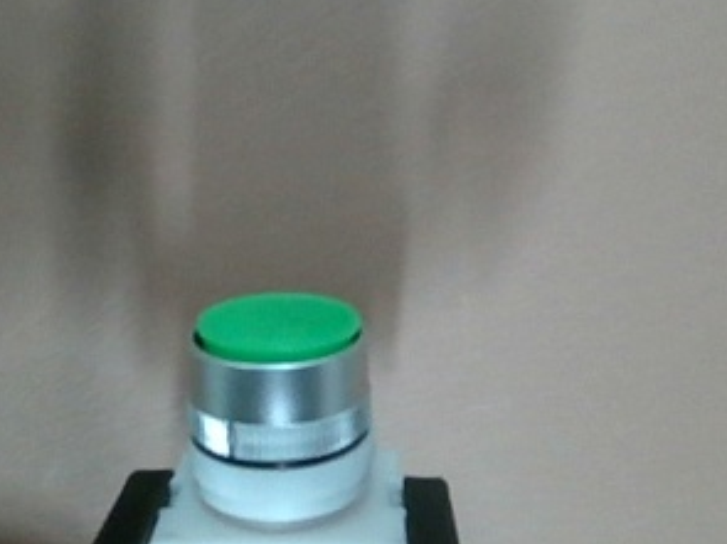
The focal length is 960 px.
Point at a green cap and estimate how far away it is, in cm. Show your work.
Position in the image: (267, 326)
Opposite edges: (198, 328), (361, 328)
Span in the image = 361 − 198 = 163 px
True span ≈ 2.4 cm
Depth = focal length × true span ÷ span in the image = 960 × 2.4 ÷ 163 = 14.1 cm
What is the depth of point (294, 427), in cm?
13.5
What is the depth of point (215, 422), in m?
0.137
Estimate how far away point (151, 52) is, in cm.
17.5
